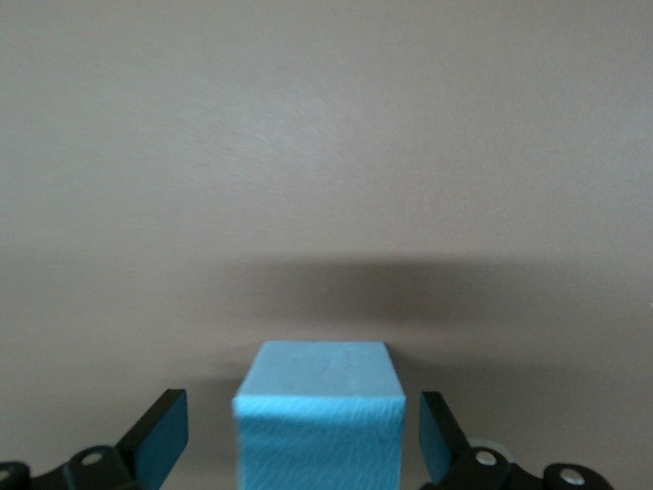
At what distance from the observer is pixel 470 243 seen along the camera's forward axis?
18.6cm

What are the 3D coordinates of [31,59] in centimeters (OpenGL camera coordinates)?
(-13.5, 8.6, -17.7)

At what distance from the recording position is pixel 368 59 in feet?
0.570

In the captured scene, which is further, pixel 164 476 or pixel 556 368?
pixel 556 368

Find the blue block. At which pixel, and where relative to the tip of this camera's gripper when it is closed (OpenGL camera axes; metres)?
(318, 413), offset (0.007, 0.008, 0.034)

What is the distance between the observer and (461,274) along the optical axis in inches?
7.33

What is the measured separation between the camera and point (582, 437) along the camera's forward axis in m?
0.198

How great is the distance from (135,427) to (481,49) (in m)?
0.197

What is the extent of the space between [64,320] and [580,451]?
0.268 metres

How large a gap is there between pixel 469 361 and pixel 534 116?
0.118 m

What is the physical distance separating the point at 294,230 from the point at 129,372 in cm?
11.2

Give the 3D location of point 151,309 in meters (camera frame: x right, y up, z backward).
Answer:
(-0.088, -0.030, -0.195)

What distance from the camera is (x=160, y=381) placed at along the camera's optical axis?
0.200 m

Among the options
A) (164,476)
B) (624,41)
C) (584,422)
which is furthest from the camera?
(584,422)

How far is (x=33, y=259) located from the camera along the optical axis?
192mm

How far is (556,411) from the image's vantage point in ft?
0.644

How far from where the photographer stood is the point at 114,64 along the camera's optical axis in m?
0.177

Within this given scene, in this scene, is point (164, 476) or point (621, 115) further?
point (621, 115)
